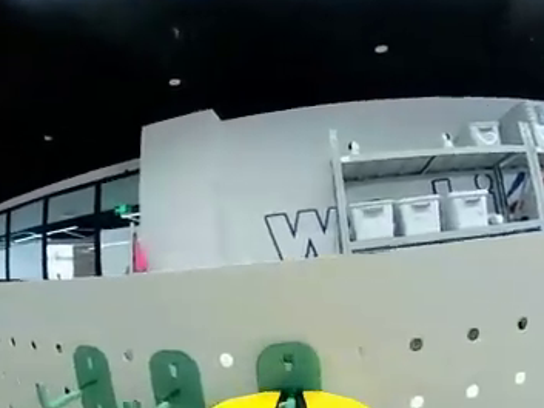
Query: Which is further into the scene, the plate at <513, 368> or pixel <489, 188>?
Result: Pixel <489, 188>.
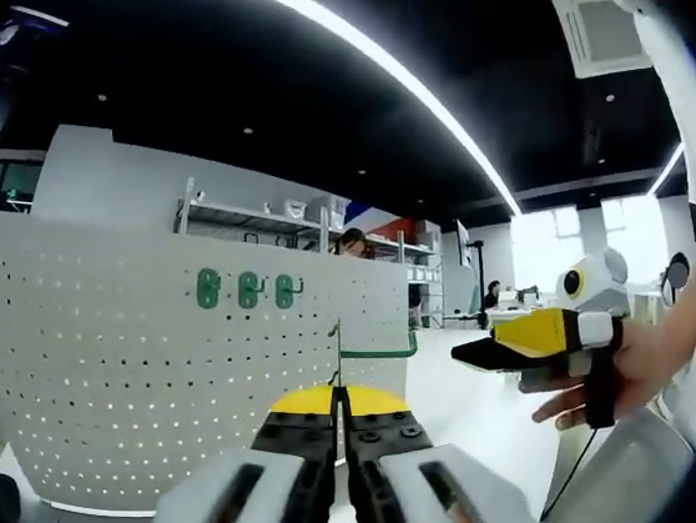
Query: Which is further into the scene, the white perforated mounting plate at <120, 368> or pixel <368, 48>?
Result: Pixel <368, 48>.
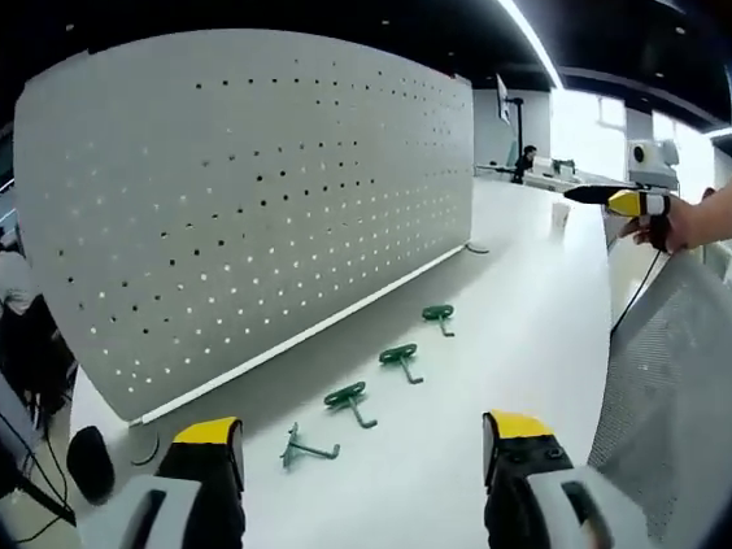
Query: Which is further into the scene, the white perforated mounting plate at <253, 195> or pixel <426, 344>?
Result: Pixel <426, 344>.
